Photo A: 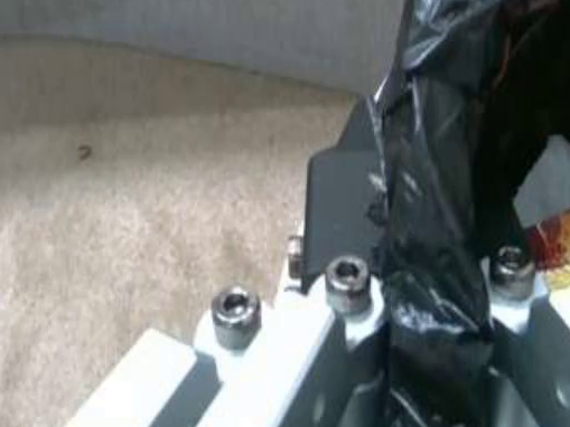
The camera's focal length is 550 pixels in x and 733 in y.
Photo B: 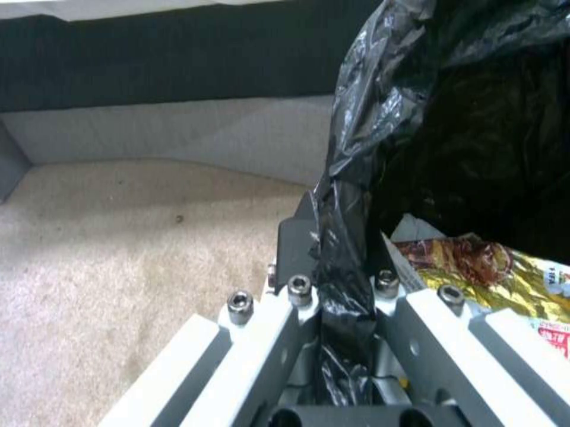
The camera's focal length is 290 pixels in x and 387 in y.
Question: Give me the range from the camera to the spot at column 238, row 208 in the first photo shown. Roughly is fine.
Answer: 56 cm.

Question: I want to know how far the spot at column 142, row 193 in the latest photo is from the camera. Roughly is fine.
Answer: That's 67 cm.

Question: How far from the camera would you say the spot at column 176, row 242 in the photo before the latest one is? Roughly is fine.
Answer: About 55 cm from the camera.

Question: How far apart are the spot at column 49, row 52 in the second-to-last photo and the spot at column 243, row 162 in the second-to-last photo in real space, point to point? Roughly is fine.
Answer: approx 31 cm

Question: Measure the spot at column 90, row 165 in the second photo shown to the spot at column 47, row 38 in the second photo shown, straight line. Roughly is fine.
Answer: Straight line: 34 cm.

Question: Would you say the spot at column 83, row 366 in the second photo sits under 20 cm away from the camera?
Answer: No.

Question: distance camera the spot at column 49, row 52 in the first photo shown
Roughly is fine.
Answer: Around 71 cm.

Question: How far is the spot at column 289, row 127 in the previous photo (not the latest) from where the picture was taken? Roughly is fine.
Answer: 61 cm or so.

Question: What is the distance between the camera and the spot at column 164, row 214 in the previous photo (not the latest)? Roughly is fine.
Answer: About 56 cm from the camera.

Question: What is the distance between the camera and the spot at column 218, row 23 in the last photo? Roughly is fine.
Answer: About 43 cm.

